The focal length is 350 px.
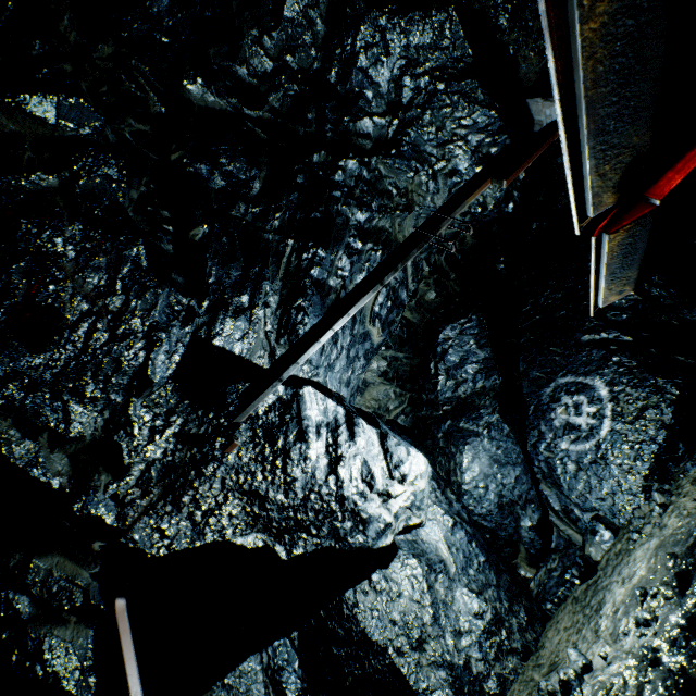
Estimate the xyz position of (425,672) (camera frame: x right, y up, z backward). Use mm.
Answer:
(1306, -5451, -5844)

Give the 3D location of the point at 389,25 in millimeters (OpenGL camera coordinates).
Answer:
(524, 4032, -4352)

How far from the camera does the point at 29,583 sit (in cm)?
206

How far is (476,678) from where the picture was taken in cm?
600

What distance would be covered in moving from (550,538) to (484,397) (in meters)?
3.65

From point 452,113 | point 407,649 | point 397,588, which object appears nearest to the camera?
point 452,113

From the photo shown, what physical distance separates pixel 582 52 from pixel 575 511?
30.5 ft

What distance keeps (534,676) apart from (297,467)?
5.52 meters

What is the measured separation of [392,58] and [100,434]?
18.3 feet

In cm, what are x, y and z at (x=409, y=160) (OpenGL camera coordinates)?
(101, 308, -571)

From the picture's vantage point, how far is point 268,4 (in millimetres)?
3805

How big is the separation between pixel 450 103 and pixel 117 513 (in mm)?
6199

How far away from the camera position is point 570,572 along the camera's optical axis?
23.9 ft

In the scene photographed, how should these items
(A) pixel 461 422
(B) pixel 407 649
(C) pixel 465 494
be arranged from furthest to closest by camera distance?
(A) pixel 461 422, (C) pixel 465 494, (B) pixel 407 649

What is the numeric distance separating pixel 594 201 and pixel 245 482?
12.2 feet

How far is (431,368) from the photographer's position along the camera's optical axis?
10.5 meters

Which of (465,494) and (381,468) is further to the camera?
(465,494)

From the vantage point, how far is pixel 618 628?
15.2ft

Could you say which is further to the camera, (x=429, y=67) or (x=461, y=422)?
(x=461, y=422)

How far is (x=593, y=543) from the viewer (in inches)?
282

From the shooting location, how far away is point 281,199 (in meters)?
4.92

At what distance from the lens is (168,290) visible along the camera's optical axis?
2617 mm

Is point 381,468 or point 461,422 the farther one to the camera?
point 461,422
